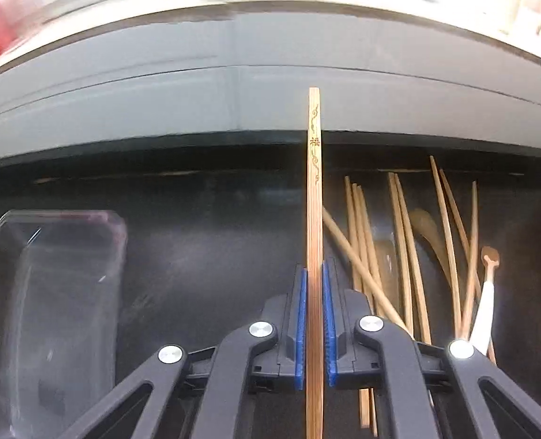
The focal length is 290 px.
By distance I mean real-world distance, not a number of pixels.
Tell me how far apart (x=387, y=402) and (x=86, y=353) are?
0.274 metres

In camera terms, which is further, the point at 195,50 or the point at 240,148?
the point at 240,148

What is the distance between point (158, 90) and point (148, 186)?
0.123m

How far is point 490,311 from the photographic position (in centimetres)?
20.7

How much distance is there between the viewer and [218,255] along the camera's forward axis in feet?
0.875

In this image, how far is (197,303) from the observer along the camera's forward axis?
9.61 inches

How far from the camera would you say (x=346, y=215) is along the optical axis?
285 mm

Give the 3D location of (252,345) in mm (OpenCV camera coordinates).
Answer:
(-5, 33, 72)

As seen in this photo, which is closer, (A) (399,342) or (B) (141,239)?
(A) (399,342)

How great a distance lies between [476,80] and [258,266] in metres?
0.266

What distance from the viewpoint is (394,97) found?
0.218 metres

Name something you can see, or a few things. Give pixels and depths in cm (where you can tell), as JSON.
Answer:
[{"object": "white tiled wall", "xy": [262, 101], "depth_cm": 22.8}, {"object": "engraved chopstick", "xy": [314, 195], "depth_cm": 13.4}, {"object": "black desk", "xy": [196, 251], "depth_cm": 26.9}, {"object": "clear plastic container", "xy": [45, 317]}, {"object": "white-handled spoon", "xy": [484, 303], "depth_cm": 21.6}]

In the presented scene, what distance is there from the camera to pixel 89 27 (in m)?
0.176

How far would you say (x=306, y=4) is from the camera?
0.154 metres

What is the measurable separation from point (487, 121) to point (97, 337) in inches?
17.70

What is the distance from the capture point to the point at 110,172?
0.304m

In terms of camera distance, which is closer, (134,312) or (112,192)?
(134,312)

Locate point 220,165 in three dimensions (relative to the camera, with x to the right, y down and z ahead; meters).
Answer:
(-0.052, -0.055, 0.291)
